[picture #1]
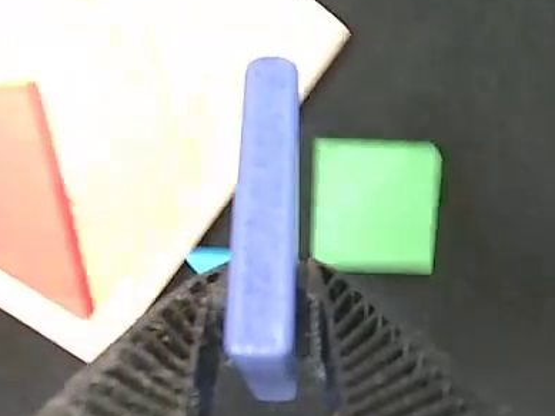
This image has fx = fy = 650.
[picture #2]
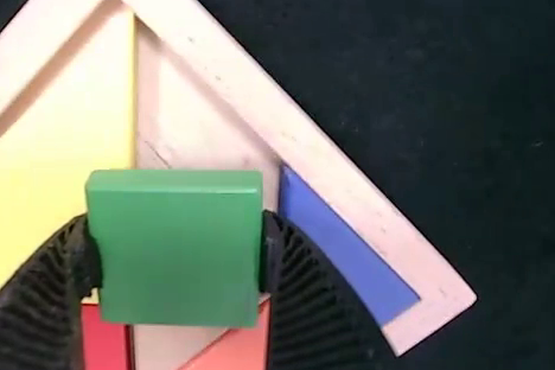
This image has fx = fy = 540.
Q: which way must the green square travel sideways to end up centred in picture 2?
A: Right.
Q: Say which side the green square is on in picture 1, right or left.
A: Right.
